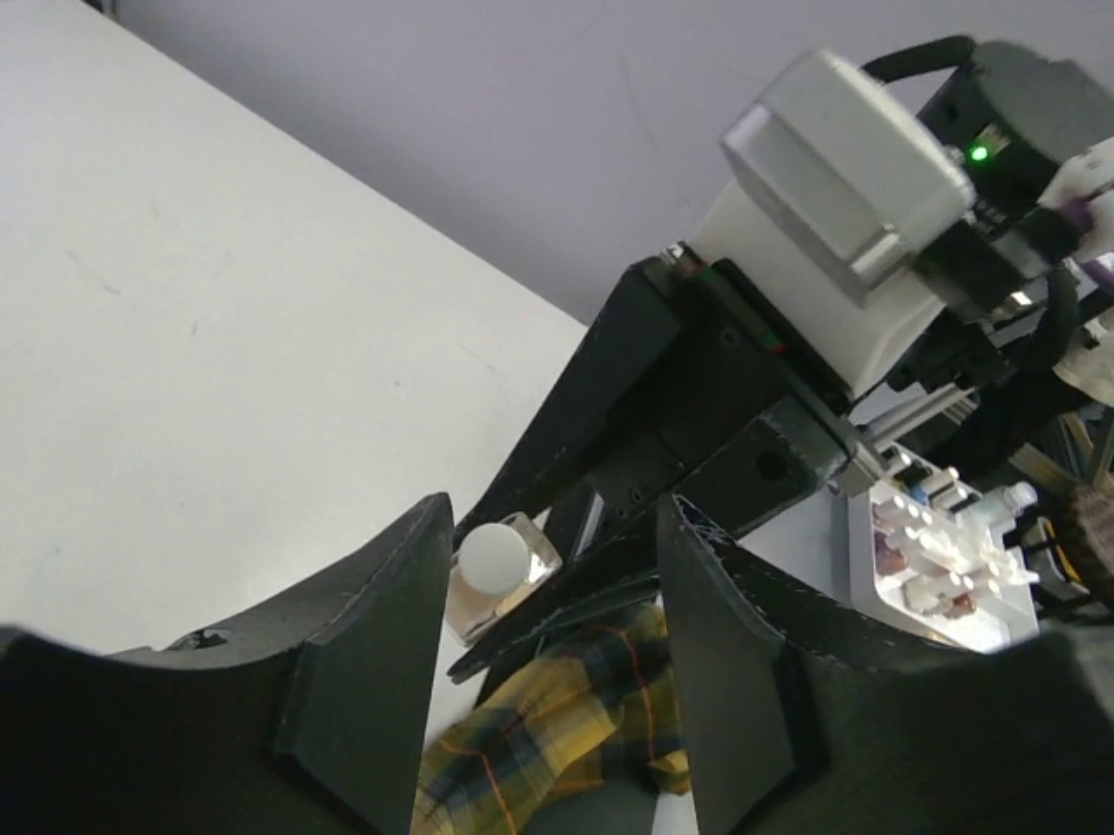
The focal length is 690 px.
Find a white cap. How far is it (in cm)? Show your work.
Position in the image: (493, 557)
Edges: (494, 524), (494, 595)
Span in the image = 595 - 524 = 71 px
Physical span: about 1.9 cm
Distance from the camera = focal length * physical span / span in the image = 690 * 1.9 / 71 = 18.5 cm
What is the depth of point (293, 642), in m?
0.071
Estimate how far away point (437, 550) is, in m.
0.126
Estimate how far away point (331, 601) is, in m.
0.087
